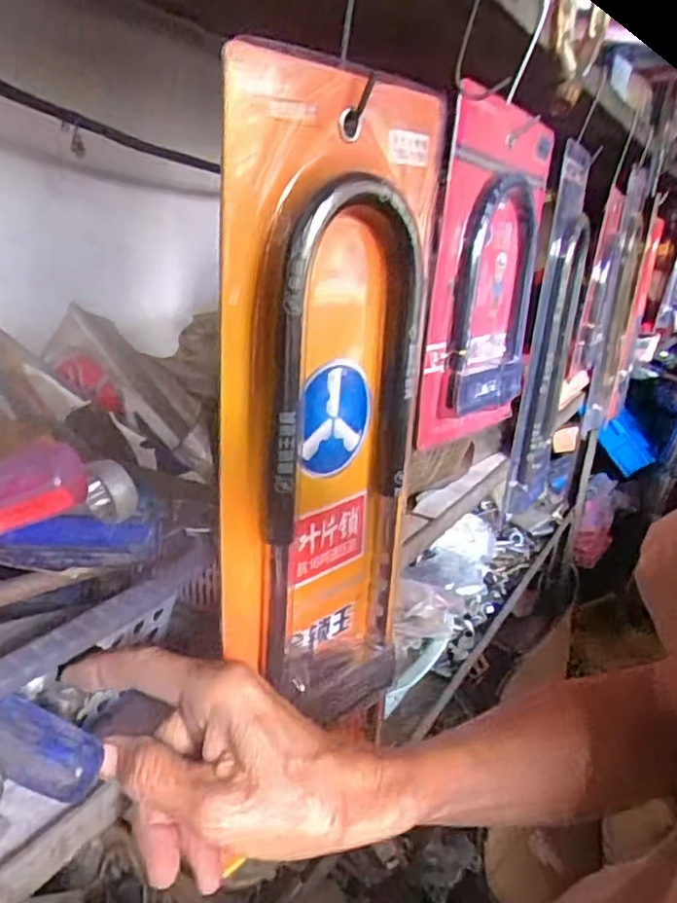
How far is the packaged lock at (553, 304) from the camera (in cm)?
79.3
